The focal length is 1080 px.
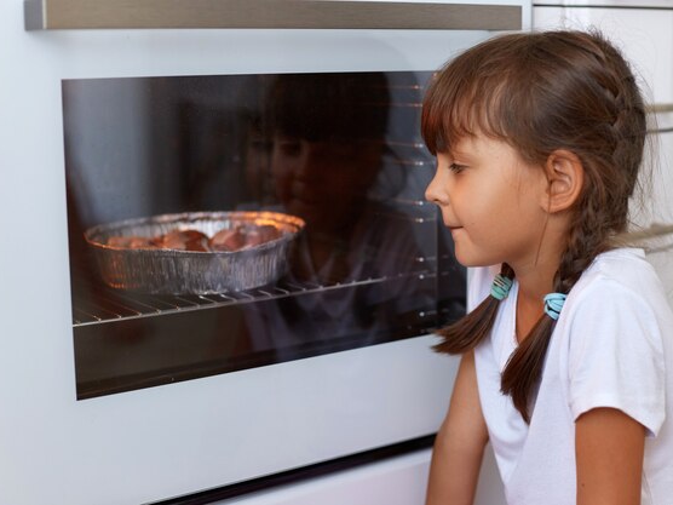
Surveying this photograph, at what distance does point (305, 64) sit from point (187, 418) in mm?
399

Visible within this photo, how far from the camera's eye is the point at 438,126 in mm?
1147

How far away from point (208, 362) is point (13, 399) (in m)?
0.23

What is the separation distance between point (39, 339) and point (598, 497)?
0.57 metres

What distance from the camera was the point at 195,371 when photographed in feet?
3.82

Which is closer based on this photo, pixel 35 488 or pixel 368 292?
pixel 35 488

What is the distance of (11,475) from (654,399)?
2.07 ft

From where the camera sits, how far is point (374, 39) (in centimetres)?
121

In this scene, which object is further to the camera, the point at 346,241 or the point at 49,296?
the point at 346,241

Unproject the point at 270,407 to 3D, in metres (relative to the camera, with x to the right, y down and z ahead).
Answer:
(-0.07, 0.17, 1.21)

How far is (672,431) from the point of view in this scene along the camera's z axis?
3.83ft

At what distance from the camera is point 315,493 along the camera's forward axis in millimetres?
1260

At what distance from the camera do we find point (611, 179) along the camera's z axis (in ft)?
3.68

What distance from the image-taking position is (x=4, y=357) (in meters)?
1.01

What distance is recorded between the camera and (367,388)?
129 centimetres

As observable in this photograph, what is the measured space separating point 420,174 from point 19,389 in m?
0.57

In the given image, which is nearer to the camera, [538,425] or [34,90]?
[34,90]

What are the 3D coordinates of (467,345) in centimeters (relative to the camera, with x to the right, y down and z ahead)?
(16, 11, 129)

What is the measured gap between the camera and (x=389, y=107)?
128cm

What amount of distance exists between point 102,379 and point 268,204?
0.31 metres

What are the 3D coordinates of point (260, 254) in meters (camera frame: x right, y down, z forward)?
(-0.09, 0.00, 1.29)
